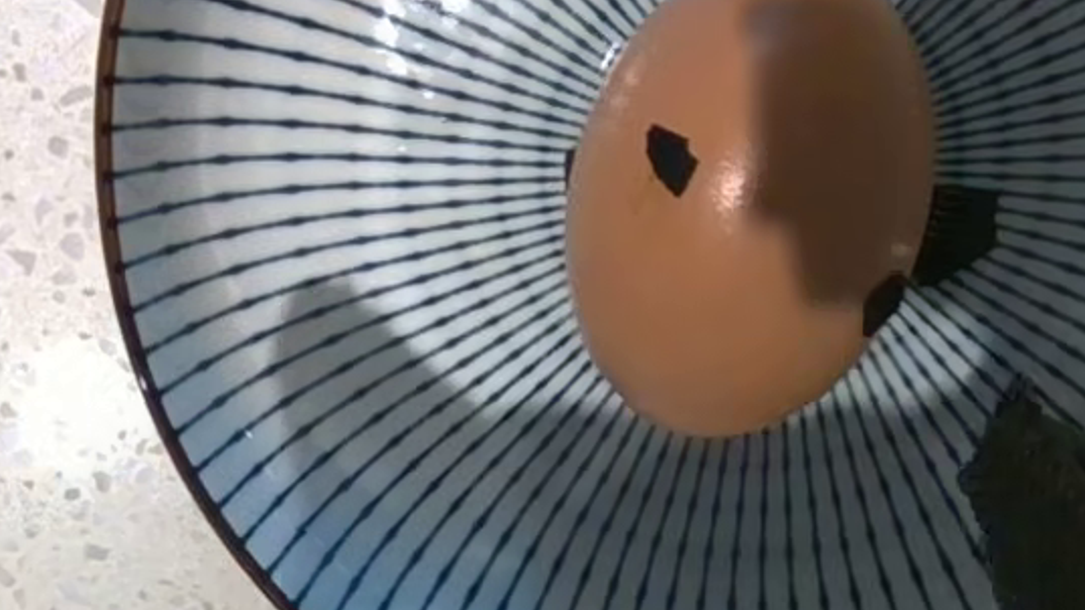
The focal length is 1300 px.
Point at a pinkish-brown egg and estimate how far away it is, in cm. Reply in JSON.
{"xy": [748, 192], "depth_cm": 14.2}
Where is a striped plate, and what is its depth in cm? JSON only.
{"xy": [306, 604], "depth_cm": 19.2}
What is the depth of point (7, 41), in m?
0.198
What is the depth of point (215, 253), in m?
0.185
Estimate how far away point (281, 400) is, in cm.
19.3
